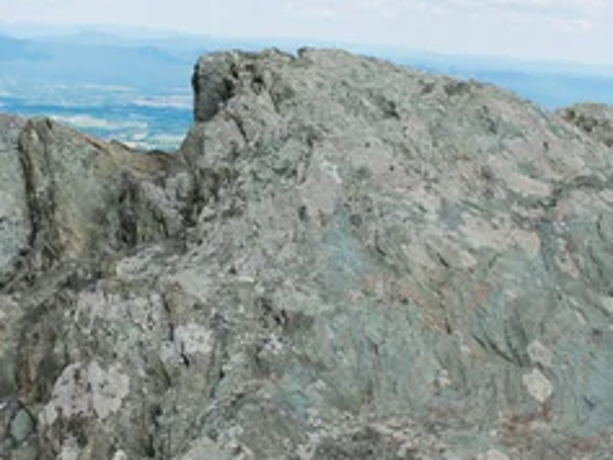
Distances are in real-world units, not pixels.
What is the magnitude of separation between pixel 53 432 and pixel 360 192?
6.93m

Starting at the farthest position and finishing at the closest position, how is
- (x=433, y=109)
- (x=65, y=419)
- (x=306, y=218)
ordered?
1. (x=433, y=109)
2. (x=306, y=218)
3. (x=65, y=419)

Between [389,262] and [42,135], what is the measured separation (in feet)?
26.4

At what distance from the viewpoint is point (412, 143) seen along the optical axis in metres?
19.6

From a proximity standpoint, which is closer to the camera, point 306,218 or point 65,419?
point 65,419

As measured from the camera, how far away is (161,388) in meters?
15.2

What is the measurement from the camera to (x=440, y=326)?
1663cm

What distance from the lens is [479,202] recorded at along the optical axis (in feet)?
61.3

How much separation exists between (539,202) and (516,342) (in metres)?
3.40

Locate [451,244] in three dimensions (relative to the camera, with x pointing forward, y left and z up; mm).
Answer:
(17677, -2414, -238)

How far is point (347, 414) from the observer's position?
15.3m

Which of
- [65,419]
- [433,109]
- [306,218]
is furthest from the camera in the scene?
[433,109]

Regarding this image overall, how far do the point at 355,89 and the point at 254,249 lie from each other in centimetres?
544

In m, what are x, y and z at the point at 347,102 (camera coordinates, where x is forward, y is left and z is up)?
(20.52, -0.80, 2.59)

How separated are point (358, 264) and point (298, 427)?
11.0ft

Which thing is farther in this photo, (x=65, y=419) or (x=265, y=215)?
(x=265, y=215)

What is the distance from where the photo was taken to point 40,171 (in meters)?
20.1

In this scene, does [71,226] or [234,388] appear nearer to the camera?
[234,388]

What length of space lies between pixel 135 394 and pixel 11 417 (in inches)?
88.6

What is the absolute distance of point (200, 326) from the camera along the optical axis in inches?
624

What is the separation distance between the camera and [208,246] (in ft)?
56.6

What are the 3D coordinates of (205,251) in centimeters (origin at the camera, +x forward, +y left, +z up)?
(1717, 174, -38)

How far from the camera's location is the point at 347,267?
17.0 meters
